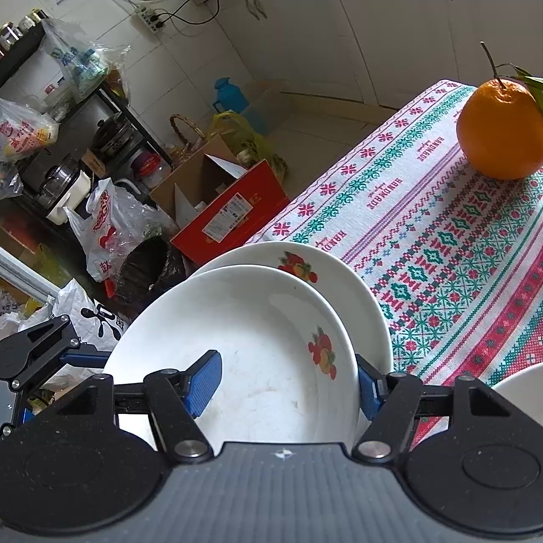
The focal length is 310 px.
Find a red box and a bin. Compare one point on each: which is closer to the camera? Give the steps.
Red box: at (232, 213), depth ~ 76.8 cm
Bin: at (148, 267), depth ~ 99.4 cm
Comparison: 76.8 < 99.4
Closer: red box
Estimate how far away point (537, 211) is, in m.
0.174
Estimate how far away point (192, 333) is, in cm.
19.2
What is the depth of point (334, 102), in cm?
124.8
